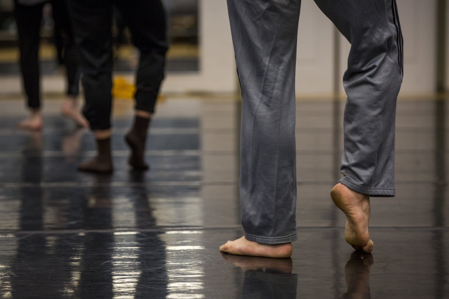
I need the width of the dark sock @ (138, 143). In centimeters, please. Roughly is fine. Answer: 9
